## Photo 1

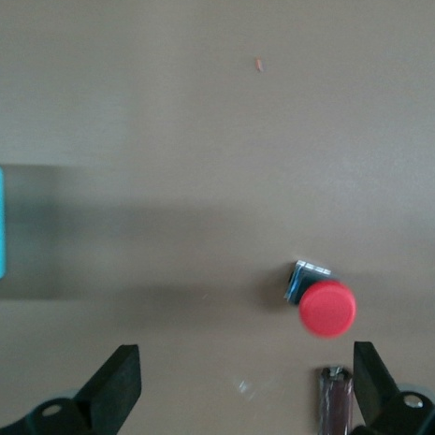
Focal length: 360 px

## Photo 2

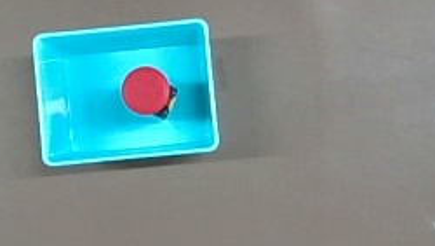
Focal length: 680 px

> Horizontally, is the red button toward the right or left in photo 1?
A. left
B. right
B. right
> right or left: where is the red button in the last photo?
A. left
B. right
A. left
